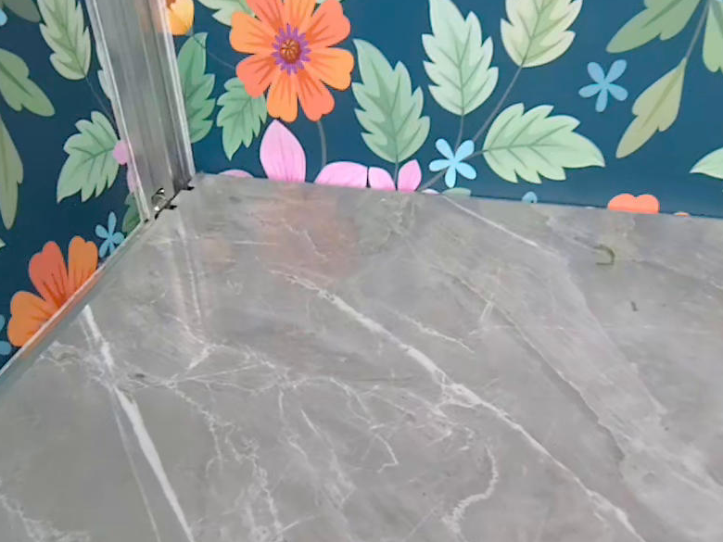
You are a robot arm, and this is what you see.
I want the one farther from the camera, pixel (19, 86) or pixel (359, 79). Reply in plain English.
Pixel (359, 79) lies farther out.
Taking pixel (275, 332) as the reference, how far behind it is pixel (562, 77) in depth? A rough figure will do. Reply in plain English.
Depth difference is 8 centimetres.
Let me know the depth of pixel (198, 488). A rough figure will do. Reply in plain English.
Roughly 25 centimetres.
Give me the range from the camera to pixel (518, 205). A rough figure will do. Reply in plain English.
Pixel (518, 205) sits about 44 centimetres away.
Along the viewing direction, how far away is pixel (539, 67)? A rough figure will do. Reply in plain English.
Maybe 42 centimetres.
